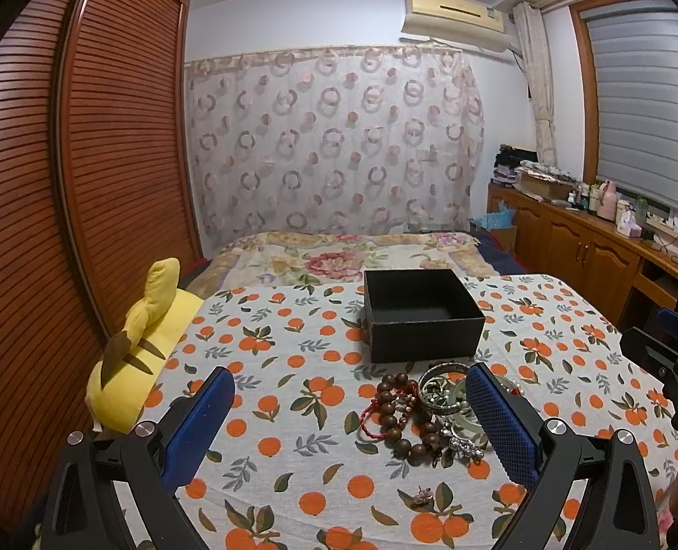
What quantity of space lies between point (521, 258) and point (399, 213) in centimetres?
101.3

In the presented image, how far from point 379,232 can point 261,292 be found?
1908 mm

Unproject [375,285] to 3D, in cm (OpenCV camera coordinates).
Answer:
(5.1, 1.4, 40.0)

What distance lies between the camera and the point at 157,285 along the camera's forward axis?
1.656 feet

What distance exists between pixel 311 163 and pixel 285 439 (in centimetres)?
206.5

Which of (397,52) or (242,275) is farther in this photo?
(397,52)

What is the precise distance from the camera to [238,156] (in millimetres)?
1968

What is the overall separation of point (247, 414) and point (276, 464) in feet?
0.217

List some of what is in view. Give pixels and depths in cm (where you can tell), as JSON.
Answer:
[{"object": "slatted wooden wardrobe", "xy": [71, 179]}, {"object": "yellow plush toy", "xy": [136, 357], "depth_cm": 43.5}, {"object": "patterned curtain", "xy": [332, 141], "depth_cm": 197.6}, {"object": "open black box", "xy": [421, 315]}, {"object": "red cord bracelet", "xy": [368, 424]}, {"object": "orange-patterned cloth", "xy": [304, 343], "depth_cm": 35.0}]

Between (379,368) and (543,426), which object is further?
(379,368)

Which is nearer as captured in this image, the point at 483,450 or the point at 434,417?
the point at 483,450

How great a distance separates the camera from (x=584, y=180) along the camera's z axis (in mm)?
1388

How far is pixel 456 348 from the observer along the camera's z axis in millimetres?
301

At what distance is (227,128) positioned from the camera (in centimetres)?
186.7

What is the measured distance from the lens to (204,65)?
161.2cm

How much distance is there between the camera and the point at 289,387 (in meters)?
0.283

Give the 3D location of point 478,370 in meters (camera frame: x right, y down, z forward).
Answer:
(0.054, 0.037, 0.097)

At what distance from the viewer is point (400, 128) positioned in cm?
193.6
